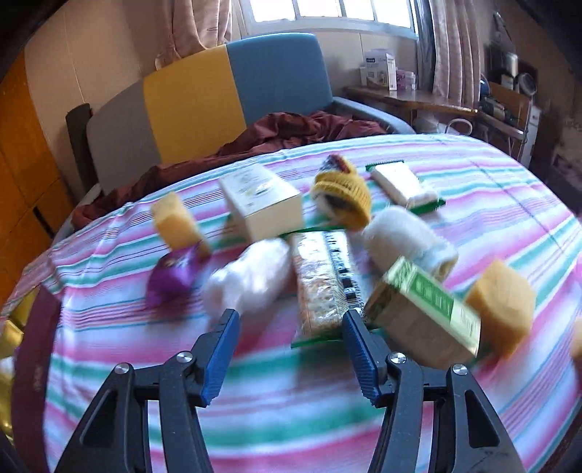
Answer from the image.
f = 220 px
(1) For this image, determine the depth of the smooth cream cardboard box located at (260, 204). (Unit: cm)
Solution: 17.8 cm.
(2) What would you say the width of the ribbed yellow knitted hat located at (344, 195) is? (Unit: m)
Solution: 0.064 m.
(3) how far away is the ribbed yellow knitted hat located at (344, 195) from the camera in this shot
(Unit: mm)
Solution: 199 mm.
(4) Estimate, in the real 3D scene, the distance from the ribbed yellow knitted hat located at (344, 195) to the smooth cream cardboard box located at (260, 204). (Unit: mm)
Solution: 79 mm.
